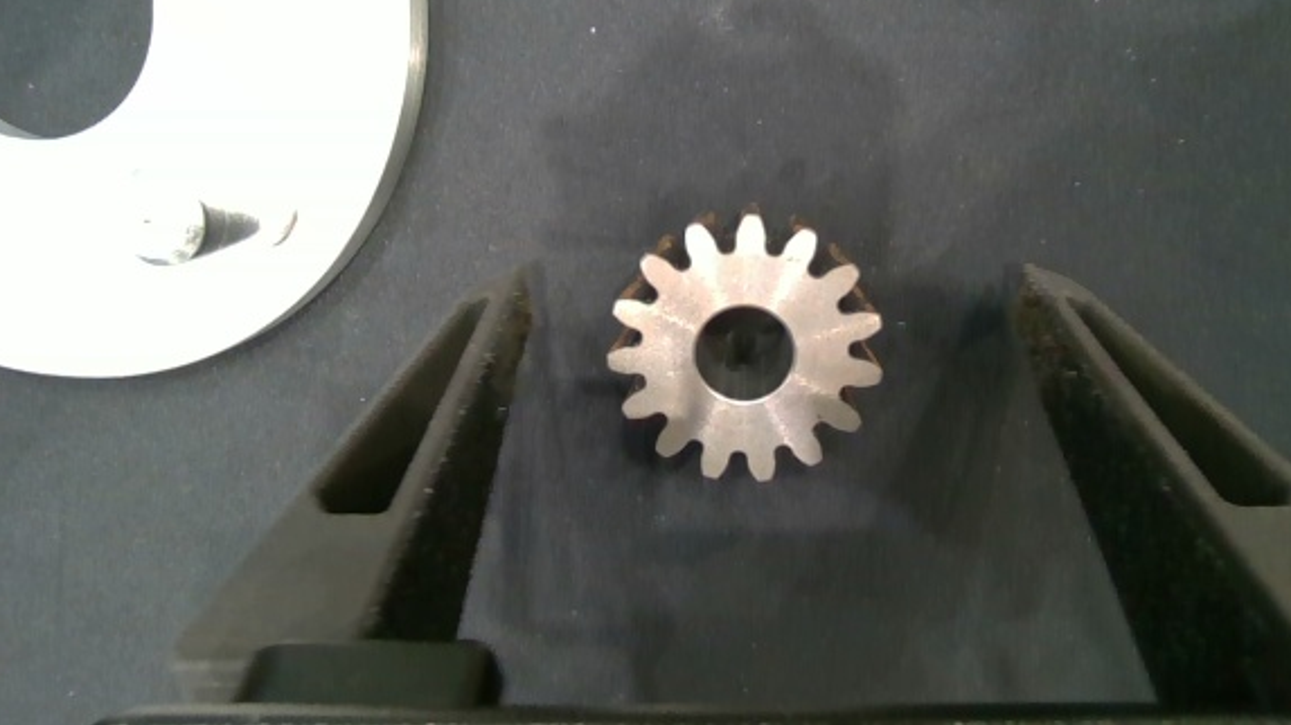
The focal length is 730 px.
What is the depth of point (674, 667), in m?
0.155
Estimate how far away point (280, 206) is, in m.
0.129
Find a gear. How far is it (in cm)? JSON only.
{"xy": [742, 359], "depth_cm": 13.8}
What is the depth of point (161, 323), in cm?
13.6
